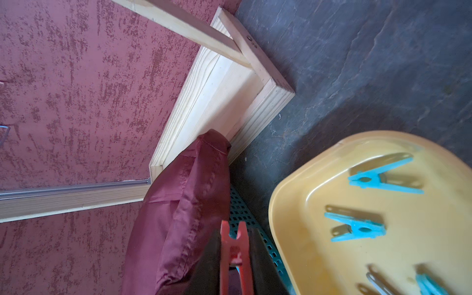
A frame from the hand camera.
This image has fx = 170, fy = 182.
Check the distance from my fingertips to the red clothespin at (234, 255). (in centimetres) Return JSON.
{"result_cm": 2.2}
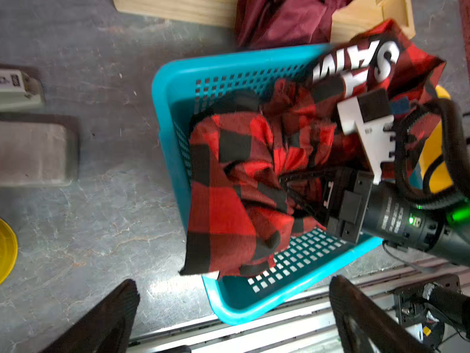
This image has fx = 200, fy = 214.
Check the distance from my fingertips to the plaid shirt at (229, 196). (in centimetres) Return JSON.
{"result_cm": 6.9}
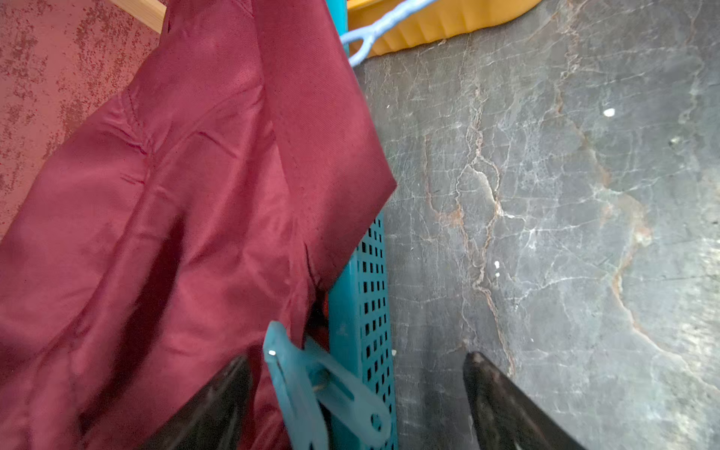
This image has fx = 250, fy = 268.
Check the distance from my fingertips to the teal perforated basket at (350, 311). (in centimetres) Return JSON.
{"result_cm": 1.9}
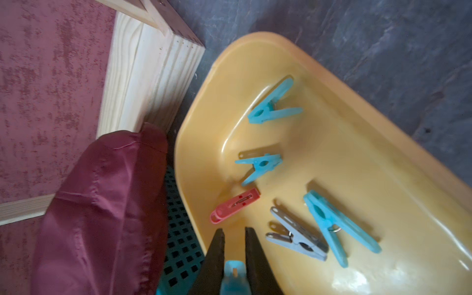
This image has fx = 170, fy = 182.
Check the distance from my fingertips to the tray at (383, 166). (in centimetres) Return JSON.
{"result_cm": 11.3}
